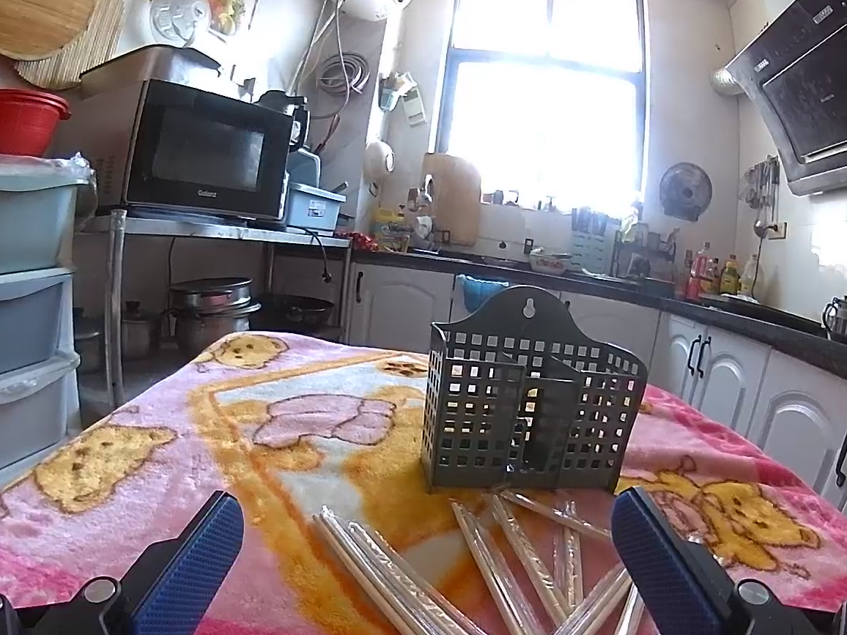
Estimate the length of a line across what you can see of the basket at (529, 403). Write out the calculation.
Actual span ~ 17.4 cm
Opposite edges: (533, 487), (536, 288)
Apparent span = sqrt((536 - 533)**2 + (487 - 288)**2) = 199 px
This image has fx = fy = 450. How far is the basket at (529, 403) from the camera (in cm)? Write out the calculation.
Depth = focal length * actual span / apparent span = 450 * 17.4 / 199 = 39.3 cm
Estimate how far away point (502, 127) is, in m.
2.137
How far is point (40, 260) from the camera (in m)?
0.519
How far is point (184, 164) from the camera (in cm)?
73.9
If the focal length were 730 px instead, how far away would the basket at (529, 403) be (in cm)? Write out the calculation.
Depth = focal length * actual span / apparent span = 730 * 17.4 / 199 = 63.8 cm
